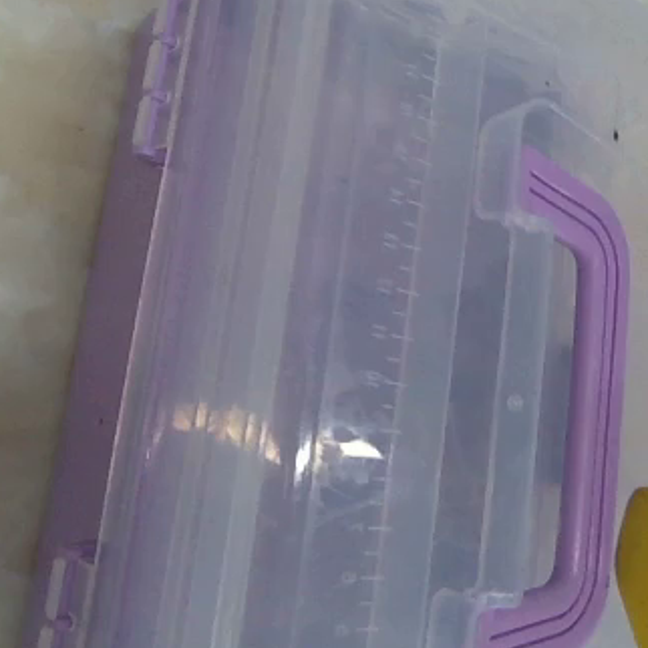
Query: how should u move the fingers to reach the purple handle (side, height, depth)
A: 70mm right; 103mm up; 64mm forward B: 70mm left; 103mm down; 64mm forward C: 70mm right; 103mm down; 64mm forward D: 70mm left; 103mm up; 64mm forward
Result: C: 70mm right; 103mm down; 64mm forward
